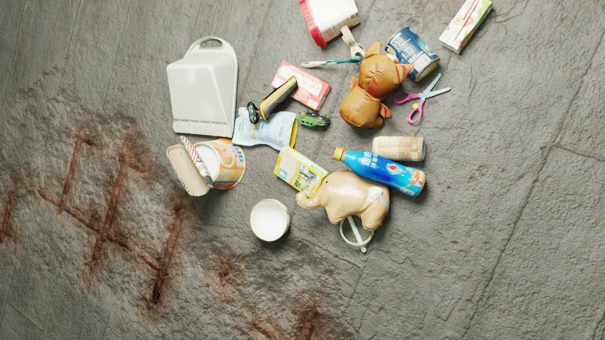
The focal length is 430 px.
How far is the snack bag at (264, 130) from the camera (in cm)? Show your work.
Opposite edges: (234, 124), (296, 132)
True size ≈ 17.3 cm
Size in pixels = √((296 - 234)² + (132 - 124)²) = 63 px
Distance = focal length × true size / size in pixels = 430 × 17.3 / 63 = 118.1 cm
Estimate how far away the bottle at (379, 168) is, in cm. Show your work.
Opposite edges: (333, 152), (424, 185)
True size ≈ 22.7 cm
Size in pixels = √((424 - 333)² + (185 - 152)²) = 97 px
Distance = focal length × true size / size in pixels = 430 × 22.7 / 97 = 100.6 cm
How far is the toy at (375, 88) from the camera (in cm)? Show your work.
Opposite edges: (381, 43), (347, 123)
True size ≈ 20.6 cm
Size in pixels = √((381 - 347)² + (123 - 43)²) = 87 px
Distance = focal length × true size / size in pixels = 430 × 20.6 / 87 = 101.8 cm
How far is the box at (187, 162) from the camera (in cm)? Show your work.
Opposite edges: (175, 144), (205, 194)
True size ≈ 15.2 cm
Size in pixels = √((205 - 175)² + (194 - 144)²) = 58 px
Distance = focal length × true size / size in pixels = 430 × 15.2 / 58 = 112.7 cm
